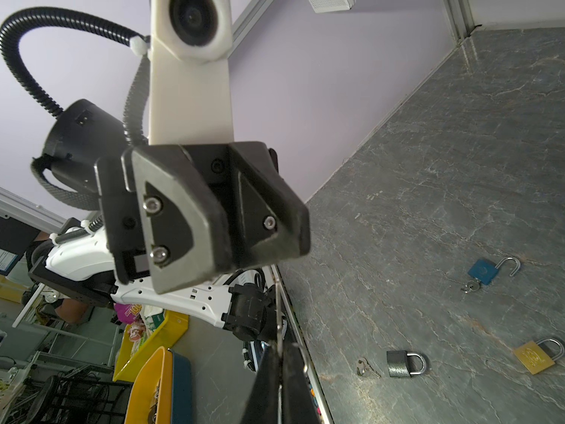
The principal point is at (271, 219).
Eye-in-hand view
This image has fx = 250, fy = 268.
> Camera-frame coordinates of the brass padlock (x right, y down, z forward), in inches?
(11.0, 5.6, 11.0)
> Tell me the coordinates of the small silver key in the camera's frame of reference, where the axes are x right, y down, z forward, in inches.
(5.3, 8.7, 15.8)
